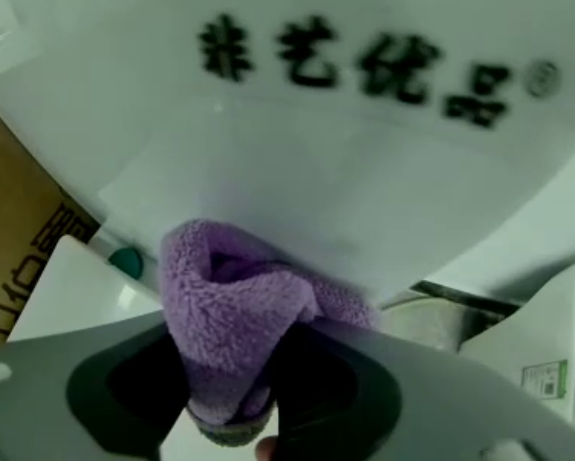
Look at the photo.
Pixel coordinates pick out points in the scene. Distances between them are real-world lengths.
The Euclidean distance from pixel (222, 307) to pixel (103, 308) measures 0.25 meters.
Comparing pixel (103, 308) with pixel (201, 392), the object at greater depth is pixel (103, 308).
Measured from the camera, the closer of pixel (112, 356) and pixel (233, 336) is pixel (112, 356).
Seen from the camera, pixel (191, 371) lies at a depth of 0.08 meters.
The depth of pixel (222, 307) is 0.07 meters.
